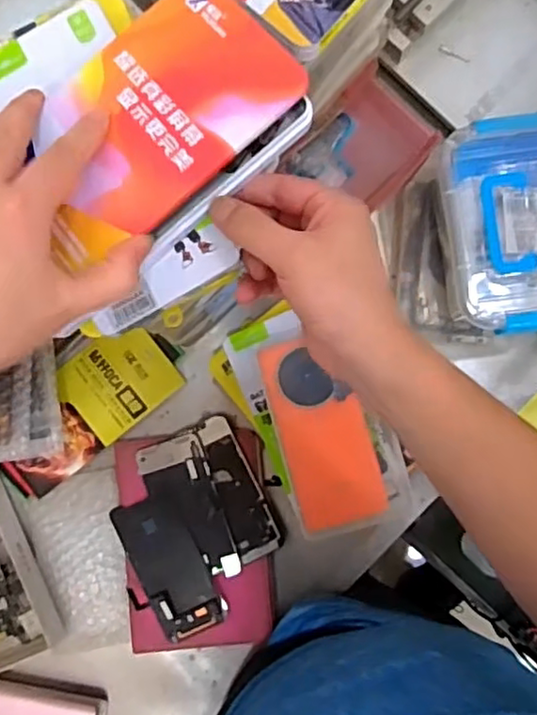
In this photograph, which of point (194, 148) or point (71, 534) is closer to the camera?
point (194, 148)

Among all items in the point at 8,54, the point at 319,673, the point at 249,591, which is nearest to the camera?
the point at 8,54

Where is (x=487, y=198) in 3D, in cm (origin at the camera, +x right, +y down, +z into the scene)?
(18.6, -13.4, 55.6)

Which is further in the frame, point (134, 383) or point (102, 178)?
point (134, 383)

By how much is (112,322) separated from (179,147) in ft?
0.352

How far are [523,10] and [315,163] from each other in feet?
0.903

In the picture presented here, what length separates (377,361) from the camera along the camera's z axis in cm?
33.7

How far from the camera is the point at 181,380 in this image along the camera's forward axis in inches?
26.40

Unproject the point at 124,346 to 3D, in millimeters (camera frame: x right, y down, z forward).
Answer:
(-145, -11, 661)

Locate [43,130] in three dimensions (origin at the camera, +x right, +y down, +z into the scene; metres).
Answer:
(-0.124, -0.125, 0.365)

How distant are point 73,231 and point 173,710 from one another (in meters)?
0.519

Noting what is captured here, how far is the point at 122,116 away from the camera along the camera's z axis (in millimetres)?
354

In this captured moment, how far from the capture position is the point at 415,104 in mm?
669

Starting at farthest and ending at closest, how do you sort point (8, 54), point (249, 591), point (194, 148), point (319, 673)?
point (249, 591) > point (319, 673) > point (8, 54) > point (194, 148)

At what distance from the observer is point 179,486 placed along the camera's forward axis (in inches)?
25.05

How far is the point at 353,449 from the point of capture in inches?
21.90

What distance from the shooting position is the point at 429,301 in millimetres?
656

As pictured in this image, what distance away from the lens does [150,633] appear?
634 millimetres

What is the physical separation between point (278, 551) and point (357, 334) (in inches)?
15.00

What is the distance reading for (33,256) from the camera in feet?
0.995

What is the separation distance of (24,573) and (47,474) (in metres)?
0.098

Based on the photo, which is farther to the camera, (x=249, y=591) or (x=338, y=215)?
(x=249, y=591)
